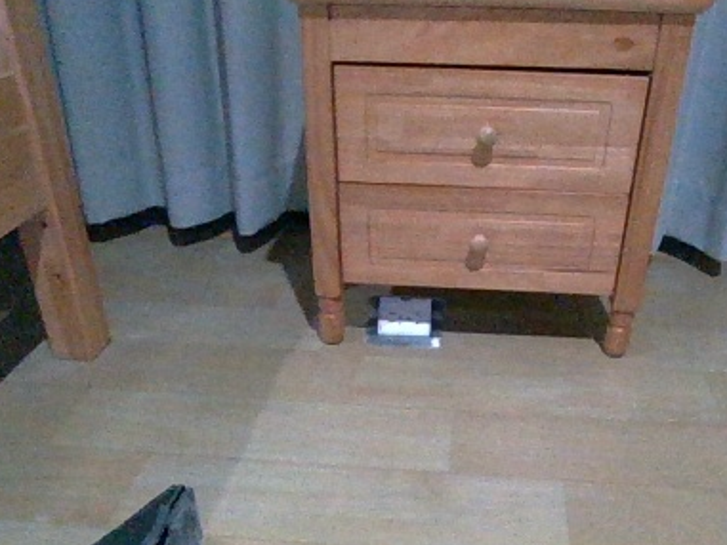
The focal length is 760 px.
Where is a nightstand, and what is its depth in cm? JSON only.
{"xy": [493, 100], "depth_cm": 87.5}
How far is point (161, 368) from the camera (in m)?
1.07
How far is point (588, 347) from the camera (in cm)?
114.4
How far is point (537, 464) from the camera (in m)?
0.92
